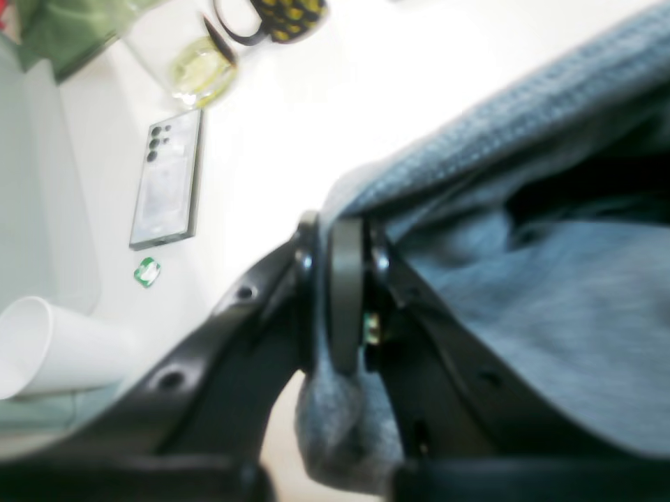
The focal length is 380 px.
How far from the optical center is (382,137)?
331 millimetres

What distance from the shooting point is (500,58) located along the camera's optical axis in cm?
31.0

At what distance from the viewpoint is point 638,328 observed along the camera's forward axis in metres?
0.214

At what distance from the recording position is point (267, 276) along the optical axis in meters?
0.090

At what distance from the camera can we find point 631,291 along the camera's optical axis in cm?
21.9

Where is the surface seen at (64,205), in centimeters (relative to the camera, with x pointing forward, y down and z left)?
(48.1, -5.8, 34.4)

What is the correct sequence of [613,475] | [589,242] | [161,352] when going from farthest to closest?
[161,352], [589,242], [613,475]

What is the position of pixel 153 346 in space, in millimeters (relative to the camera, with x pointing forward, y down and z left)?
(358, 91, 172)

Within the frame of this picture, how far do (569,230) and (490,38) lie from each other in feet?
0.603

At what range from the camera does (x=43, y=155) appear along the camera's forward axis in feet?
1.748

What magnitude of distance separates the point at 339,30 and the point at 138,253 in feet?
1.037

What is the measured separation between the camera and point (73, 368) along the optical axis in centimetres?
31.2

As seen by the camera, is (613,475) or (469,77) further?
(469,77)

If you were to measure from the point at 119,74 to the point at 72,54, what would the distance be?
0.487ft

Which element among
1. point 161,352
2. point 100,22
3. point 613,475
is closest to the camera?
point 613,475

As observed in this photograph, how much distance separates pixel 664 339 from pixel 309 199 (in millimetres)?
263

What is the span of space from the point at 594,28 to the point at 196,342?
0.362 meters

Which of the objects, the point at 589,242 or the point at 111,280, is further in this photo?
the point at 111,280

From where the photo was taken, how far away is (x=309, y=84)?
38.6 centimetres

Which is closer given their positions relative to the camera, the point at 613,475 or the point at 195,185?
the point at 613,475

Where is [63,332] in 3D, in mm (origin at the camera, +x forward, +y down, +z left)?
(302, 66, 218)

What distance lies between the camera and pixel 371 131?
0.337 metres

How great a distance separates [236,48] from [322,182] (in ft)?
0.781
